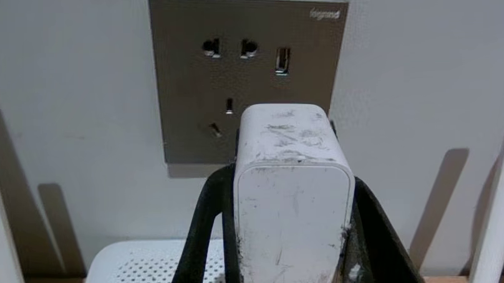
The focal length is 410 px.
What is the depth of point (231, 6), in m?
0.195
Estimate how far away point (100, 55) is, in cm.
22.3
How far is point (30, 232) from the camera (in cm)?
29.7
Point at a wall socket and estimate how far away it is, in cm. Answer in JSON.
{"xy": [237, 26], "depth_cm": 20.0}
